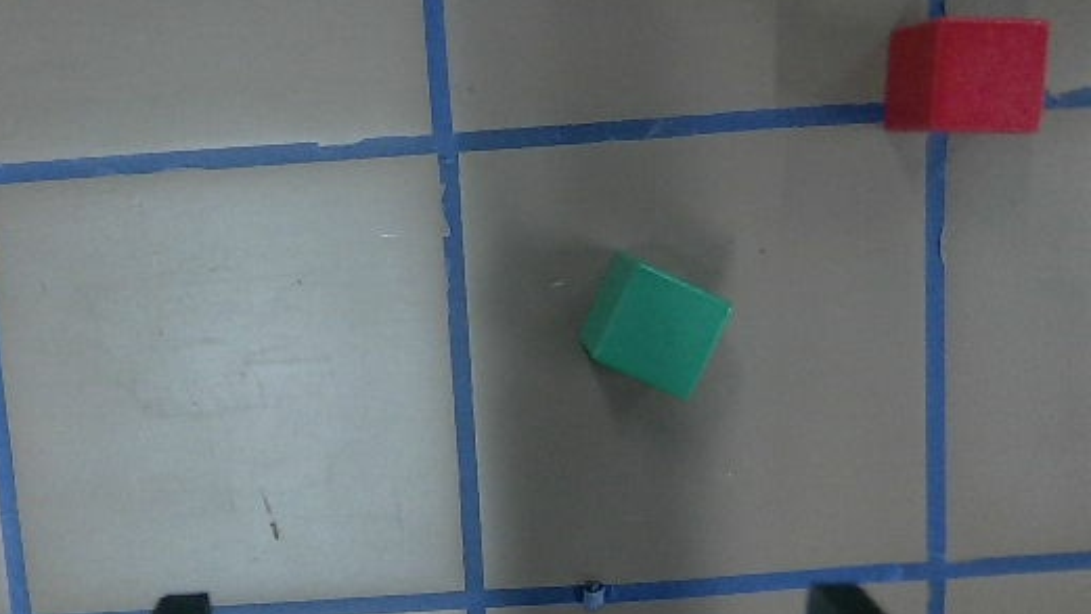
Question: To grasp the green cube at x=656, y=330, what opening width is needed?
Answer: Maybe 5.8cm.

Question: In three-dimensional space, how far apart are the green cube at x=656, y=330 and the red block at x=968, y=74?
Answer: About 17.4cm apart.

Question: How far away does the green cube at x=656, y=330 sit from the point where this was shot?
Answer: Roughly 44.3cm from the viewpoint.

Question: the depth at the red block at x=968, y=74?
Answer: About 42.5cm from the camera.

